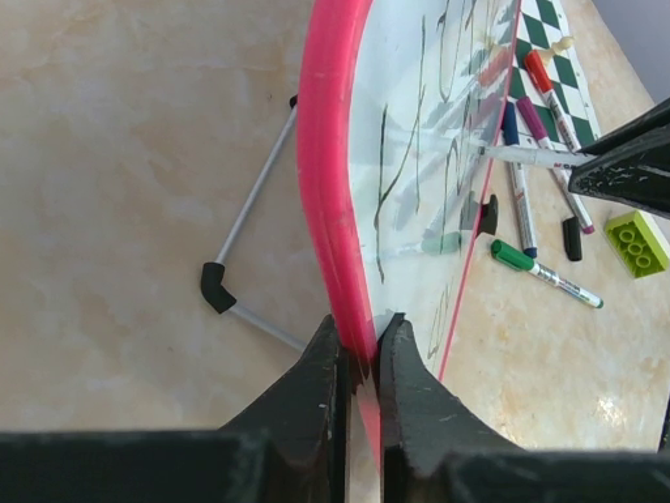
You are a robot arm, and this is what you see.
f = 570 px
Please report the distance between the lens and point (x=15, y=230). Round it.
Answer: 10 inches
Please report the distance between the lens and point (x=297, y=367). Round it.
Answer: 4 inches
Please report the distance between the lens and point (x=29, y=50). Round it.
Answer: 11 inches
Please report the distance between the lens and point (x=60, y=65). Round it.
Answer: 11 inches
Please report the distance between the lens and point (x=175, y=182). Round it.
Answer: 12 inches
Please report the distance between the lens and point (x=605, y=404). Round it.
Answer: 18 inches
